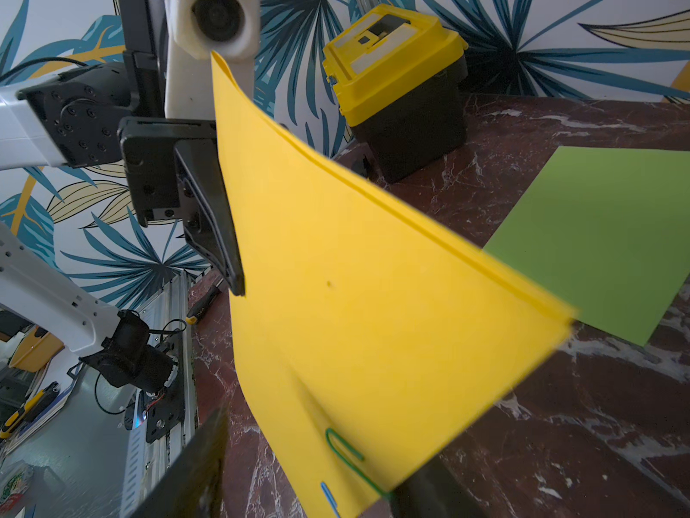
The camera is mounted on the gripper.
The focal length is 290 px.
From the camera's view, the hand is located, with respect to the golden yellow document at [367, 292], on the left.
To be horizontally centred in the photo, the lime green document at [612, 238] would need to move left.
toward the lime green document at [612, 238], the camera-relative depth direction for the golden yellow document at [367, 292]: farther
